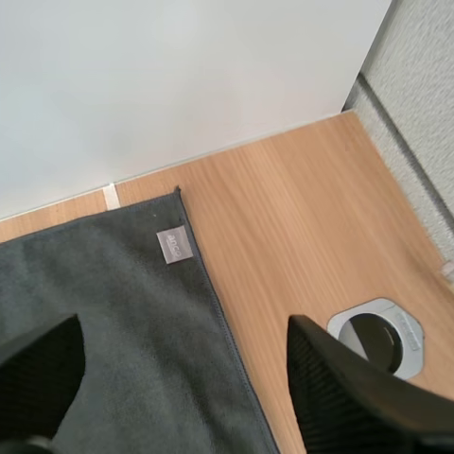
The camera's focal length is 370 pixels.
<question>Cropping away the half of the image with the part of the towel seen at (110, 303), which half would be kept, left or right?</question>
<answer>right</answer>
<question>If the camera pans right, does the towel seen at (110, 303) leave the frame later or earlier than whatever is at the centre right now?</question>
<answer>earlier</answer>
